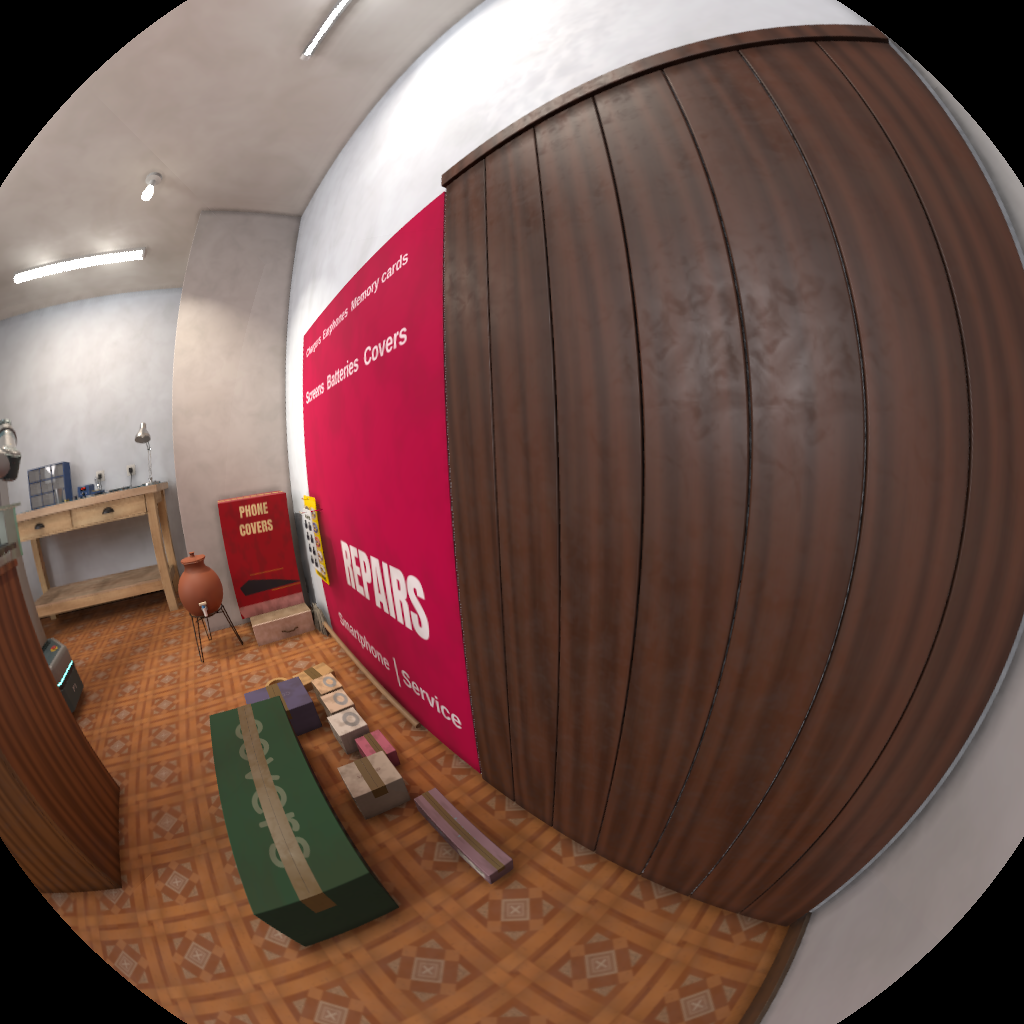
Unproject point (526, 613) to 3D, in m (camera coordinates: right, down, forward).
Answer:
(0.024, 0.171, 0.601)

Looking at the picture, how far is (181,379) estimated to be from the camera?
51.12 inches

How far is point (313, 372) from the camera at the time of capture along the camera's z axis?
130.1 cm

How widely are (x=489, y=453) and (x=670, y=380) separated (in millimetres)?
322

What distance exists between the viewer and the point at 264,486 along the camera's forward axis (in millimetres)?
1753

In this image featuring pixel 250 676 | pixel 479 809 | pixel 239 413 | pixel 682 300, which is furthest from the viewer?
pixel 239 413

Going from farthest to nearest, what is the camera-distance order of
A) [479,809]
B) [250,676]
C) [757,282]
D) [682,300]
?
[250,676], [479,809], [682,300], [757,282]

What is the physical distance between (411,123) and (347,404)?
0.984 metres

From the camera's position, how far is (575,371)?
1.505 feet

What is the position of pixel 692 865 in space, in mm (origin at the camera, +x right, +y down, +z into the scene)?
(342, 669, 396)

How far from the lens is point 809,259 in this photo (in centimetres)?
22.1

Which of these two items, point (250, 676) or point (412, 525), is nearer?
point (412, 525)

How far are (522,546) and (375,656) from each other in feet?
3.203

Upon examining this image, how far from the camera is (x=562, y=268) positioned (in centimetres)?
43.6

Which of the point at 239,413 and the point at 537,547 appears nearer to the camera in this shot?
the point at 537,547

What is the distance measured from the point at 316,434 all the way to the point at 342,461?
0.341 metres

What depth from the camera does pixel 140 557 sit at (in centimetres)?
185.1

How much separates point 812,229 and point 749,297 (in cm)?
12.1

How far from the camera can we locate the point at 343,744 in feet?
2.905

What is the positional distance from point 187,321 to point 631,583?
2381mm

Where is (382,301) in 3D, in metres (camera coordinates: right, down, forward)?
(-0.342, -0.557, 0.815)

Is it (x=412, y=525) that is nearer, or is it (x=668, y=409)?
(x=668, y=409)

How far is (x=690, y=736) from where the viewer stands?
1.331 feet
